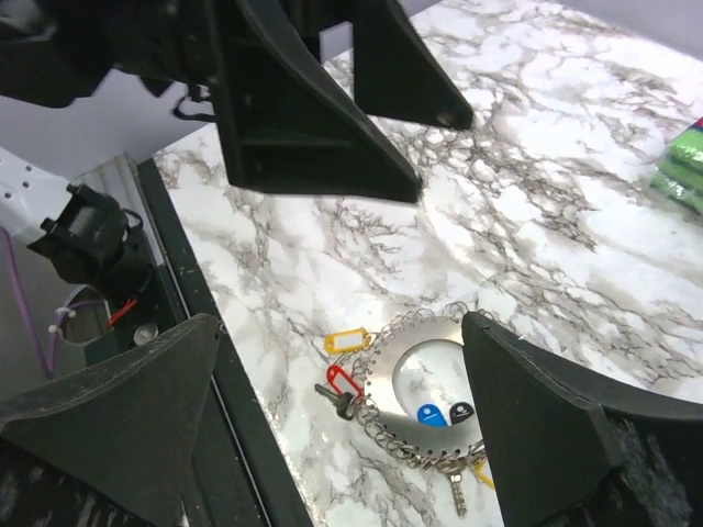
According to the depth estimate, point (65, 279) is 18in from the camera.
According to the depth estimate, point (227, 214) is 23in from the camera.
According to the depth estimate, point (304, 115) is 7in from the camera.
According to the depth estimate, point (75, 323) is 21in from the camera.
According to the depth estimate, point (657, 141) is 20in from the camera.
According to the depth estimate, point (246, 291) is 20in from the camera.
